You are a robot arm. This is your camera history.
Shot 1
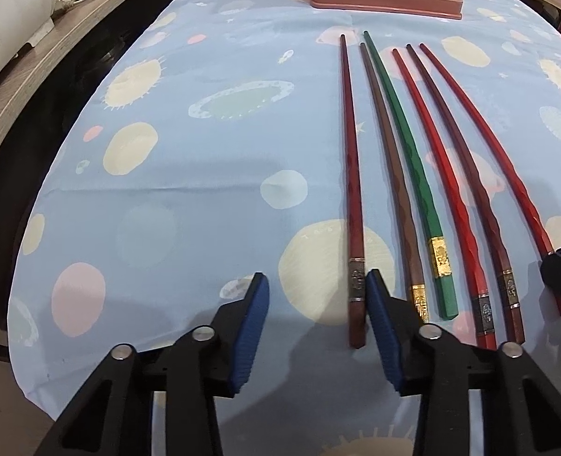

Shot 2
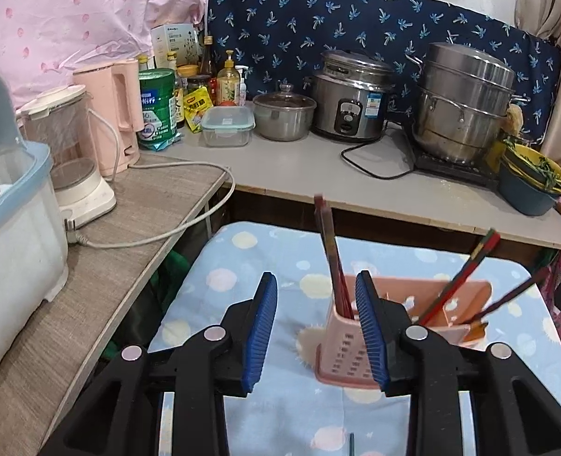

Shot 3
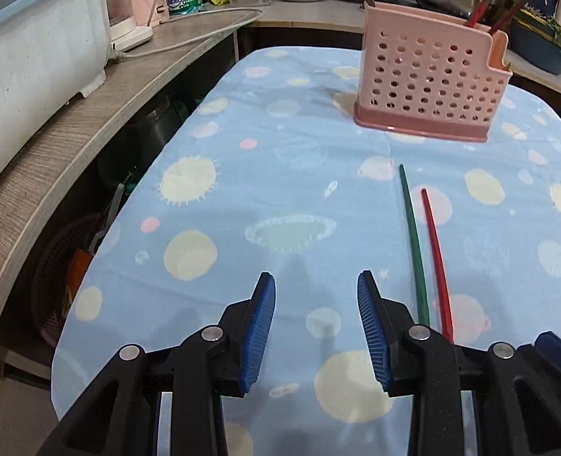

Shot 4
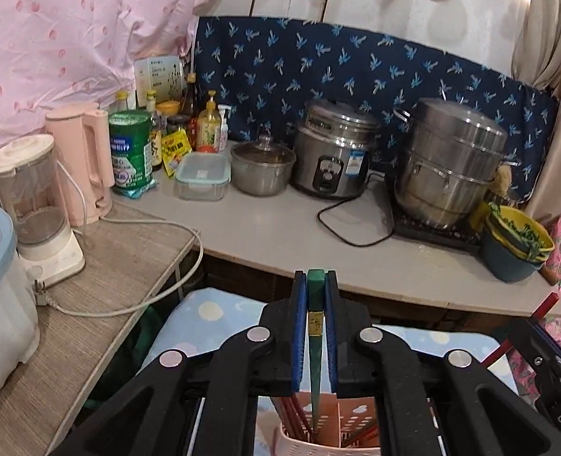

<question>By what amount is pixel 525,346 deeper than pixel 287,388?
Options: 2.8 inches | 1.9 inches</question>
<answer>1.9 inches</answer>
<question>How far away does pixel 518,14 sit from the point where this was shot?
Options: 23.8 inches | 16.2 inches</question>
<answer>23.8 inches</answer>
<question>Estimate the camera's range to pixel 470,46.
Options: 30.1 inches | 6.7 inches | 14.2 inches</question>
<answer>30.1 inches</answer>
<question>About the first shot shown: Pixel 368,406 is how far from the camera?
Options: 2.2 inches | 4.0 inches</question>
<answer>4.0 inches</answer>
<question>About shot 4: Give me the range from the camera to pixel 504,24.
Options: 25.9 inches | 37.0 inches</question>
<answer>25.9 inches</answer>
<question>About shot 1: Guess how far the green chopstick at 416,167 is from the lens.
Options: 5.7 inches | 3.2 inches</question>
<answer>5.7 inches</answer>
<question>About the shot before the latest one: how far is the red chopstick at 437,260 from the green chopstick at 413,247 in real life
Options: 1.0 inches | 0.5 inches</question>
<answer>1.0 inches</answer>
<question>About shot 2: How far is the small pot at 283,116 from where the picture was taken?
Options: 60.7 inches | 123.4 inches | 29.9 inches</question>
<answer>29.9 inches</answer>
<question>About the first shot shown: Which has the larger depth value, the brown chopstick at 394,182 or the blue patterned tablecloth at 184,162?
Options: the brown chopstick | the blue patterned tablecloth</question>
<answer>the blue patterned tablecloth</answer>
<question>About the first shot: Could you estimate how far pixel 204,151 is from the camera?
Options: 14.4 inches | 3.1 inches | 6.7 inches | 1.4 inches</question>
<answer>6.7 inches</answer>
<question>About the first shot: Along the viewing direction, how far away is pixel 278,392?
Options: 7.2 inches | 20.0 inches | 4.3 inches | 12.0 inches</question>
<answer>4.3 inches</answer>
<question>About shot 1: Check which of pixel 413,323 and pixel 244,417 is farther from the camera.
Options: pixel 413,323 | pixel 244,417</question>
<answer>pixel 244,417</answer>
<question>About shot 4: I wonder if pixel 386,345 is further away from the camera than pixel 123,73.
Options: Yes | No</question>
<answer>No</answer>
